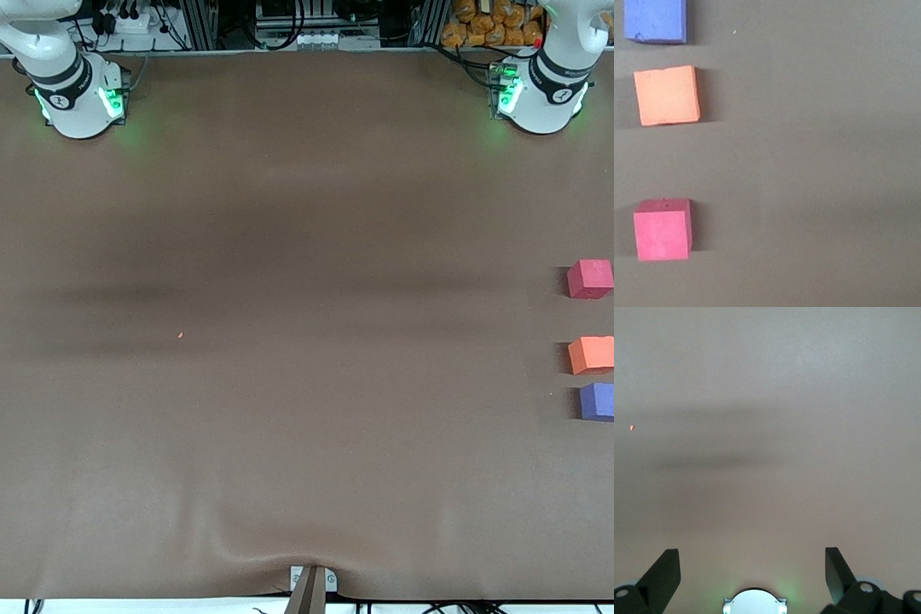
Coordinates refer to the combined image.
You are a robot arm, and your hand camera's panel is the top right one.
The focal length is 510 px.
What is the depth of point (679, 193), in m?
0.639
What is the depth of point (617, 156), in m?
0.628
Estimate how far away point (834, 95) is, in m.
0.608
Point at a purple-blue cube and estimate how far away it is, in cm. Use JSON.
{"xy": [655, 11], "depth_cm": 53.1}
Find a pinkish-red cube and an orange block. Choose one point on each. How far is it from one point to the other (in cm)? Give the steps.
Pinkish-red cube: pixel (663, 232), depth: about 59.0 cm
Orange block: pixel (668, 95), depth: about 55.1 cm
Offset across the image: about 15.2 cm
Depth offset = 59.0 - 55.1 = 3.9 cm
Distance = sqrt(offset across the image^2 + depth offset^2) = sqrt(15.2^2 + 3.9^2) = 15.7 cm
